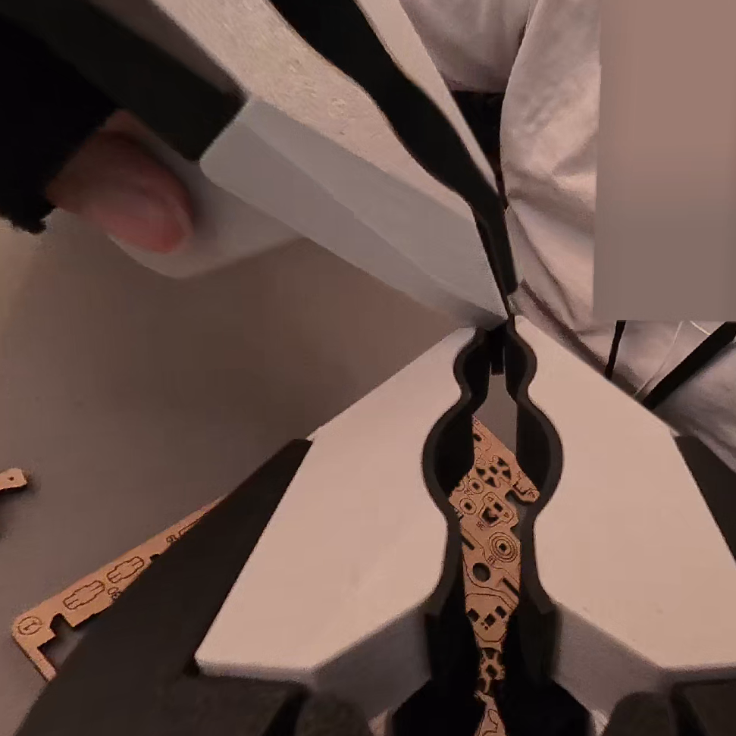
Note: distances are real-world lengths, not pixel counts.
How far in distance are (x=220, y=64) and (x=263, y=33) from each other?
0.040 feet

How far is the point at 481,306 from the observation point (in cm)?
11.8

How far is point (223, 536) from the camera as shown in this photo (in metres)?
0.085

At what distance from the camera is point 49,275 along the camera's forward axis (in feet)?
0.872

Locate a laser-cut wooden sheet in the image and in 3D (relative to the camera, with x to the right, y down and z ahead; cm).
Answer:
(487,540), at (5.1, 7.0, 24.1)

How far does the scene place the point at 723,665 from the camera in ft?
0.186

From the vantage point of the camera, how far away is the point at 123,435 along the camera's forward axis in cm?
22.8

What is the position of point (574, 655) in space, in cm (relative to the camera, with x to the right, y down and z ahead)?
(2.4, 3.3, 6.5)

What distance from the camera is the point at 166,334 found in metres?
0.264

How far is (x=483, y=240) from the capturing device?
0.115 m

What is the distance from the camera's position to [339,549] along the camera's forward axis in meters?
0.080

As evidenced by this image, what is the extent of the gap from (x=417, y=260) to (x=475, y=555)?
16.1 cm

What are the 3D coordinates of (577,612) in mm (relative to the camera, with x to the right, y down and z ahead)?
(24, 28, 65)
